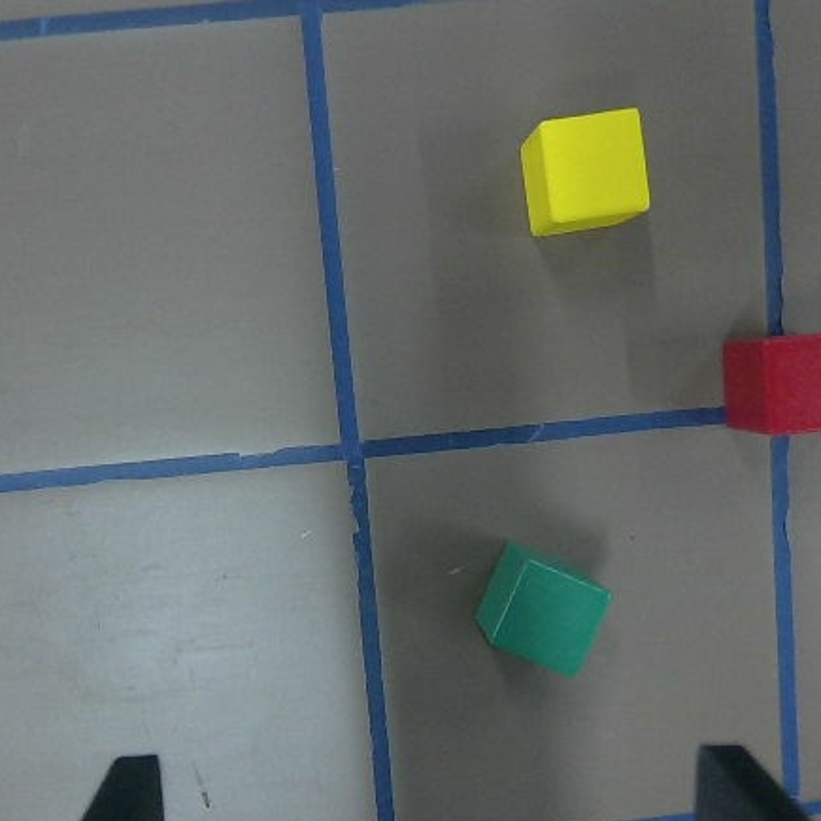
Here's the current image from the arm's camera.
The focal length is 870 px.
How wide is the yellow cube at (582,161) where the fingers would close on it?
A: 116 mm B: 59 mm
B: 59 mm

What distance is the green cube at (540,614) from the camera at?
A: 856 mm B: 450 mm
B: 450 mm

Any idea how wide the green cube at (540,614) is?
A: 95 mm B: 62 mm
B: 62 mm

